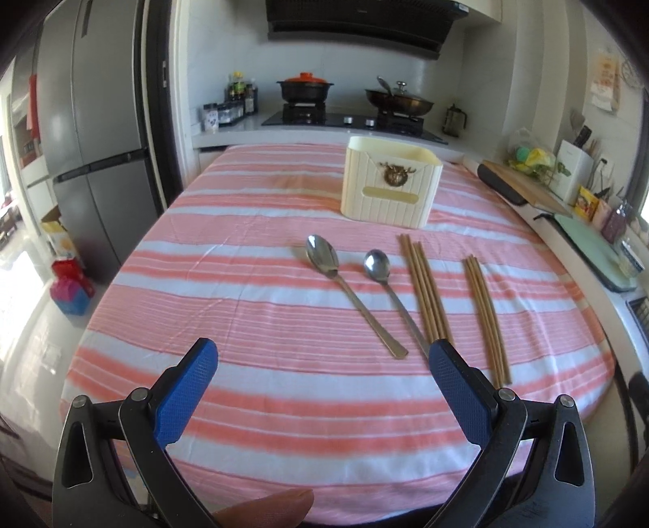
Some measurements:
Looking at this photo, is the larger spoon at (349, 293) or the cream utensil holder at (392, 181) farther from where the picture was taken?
The cream utensil holder, by depth.

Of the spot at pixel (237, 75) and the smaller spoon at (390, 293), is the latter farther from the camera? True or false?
false

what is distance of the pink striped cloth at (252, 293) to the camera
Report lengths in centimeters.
About 29.3cm.

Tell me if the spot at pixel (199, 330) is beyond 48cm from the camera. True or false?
false

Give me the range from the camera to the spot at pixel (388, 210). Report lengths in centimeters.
Depth: 41.2cm.

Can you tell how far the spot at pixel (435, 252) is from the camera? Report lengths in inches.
14.9in.

